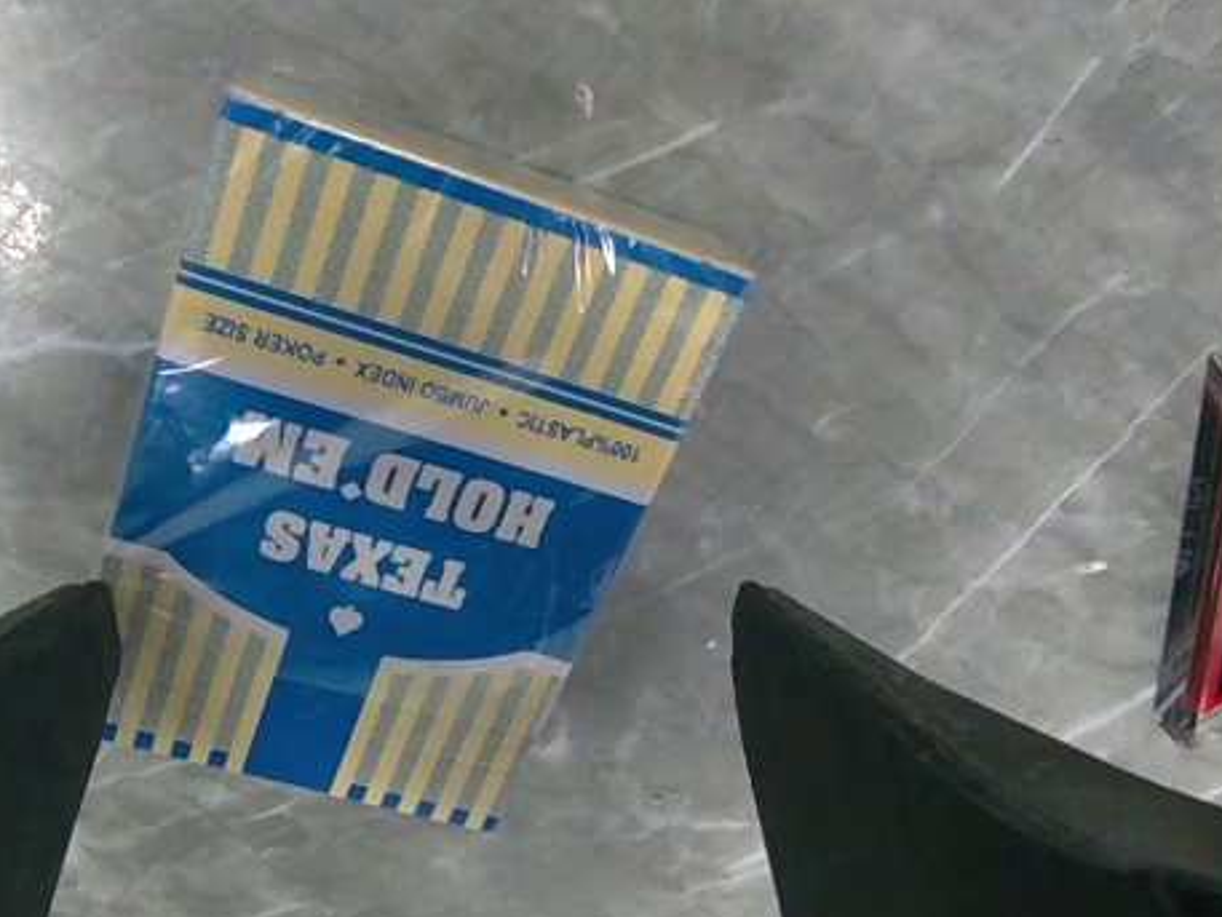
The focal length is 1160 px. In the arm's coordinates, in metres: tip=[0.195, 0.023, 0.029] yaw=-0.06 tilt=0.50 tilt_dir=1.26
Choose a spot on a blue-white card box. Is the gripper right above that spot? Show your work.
Blue-white card box: at (429, 533)
Where the gripper would land: (411, 587)
Gap right in the picture: about 0.003 m
Gap up in the picture: about 0.008 m
Picture right, in the arm's axes = (cos(yaw), sin(yaw)) = (cos(-0.06), sin(-0.06)) = (0.998, -0.060)
Picture up, in the arm's axes = (-sin(yaw), cos(yaw)) = (0.060, 0.998)
Move = gap right * picture right + gap up * picture up = 0.003 * (0.998, -0.060) + 0.008 * (0.060, 0.998) = (0.003, 0.008) m
Goal = tip + move = (0.195, 0.023) + (0.003, 0.008) = (0.198, 0.031) m
Distance to move = sqrt(0.003^2 + 0.008^2) = 0.009 m
Lined up (within 0.02 m)? 0.009 < 0.02, so yes
